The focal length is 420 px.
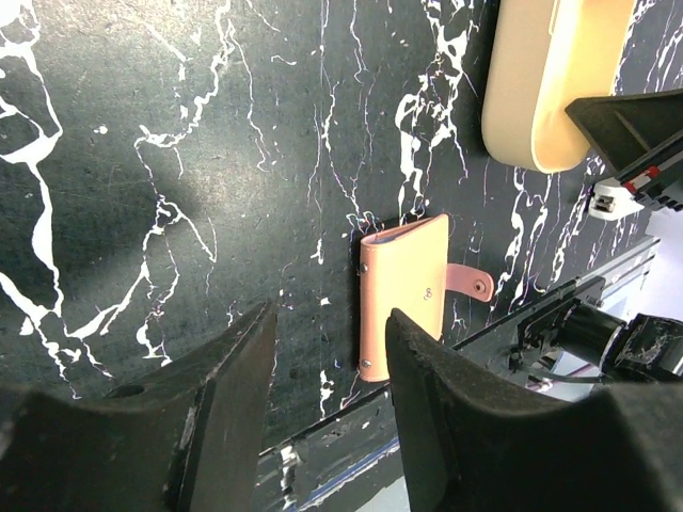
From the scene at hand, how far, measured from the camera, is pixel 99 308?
17.8 cm

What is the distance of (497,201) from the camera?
340mm

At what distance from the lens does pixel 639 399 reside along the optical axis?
3.3 centimetres

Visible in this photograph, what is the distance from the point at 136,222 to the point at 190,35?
78mm

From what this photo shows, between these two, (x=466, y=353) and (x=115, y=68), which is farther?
(x=466, y=353)

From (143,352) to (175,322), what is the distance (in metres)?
0.020

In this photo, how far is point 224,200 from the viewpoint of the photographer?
0.642ft

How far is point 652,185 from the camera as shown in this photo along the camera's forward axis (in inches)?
10.01

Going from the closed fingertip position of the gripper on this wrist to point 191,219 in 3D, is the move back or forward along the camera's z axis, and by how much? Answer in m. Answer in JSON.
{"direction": "forward", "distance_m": 0.040}

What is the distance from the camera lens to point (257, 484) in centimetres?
28.3

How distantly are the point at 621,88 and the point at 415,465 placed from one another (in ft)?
1.522

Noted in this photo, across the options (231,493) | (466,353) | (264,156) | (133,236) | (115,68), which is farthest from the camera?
(466,353)

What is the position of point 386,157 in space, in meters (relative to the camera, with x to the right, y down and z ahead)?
(0.031, -0.060, 0.249)

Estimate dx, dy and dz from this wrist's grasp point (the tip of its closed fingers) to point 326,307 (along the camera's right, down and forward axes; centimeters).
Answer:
(-0.3, 1.1, 11.1)

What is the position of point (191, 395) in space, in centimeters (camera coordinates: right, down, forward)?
(-2.4, 2.3, 7.0)

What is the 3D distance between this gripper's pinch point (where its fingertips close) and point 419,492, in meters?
0.070

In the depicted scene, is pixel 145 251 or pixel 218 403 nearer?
pixel 218 403

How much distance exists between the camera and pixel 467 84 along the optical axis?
271mm

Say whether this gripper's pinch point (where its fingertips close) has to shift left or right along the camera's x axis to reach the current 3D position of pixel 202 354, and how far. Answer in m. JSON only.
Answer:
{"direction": "left", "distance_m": 0.029}

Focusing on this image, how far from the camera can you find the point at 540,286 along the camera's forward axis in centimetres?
45.0

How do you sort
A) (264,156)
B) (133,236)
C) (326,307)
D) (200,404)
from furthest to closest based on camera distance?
(326,307) > (264,156) > (133,236) > (200,404)

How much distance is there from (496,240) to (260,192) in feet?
0.772

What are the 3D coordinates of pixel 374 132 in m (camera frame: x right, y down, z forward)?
(0.023, -0.071, 0.236)

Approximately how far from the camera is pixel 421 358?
9.4 centimetres

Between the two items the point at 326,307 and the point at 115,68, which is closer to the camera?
the point at 115,68

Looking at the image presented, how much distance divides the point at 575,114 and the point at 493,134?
0.274 feet

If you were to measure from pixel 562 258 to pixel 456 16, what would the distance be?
318 mm
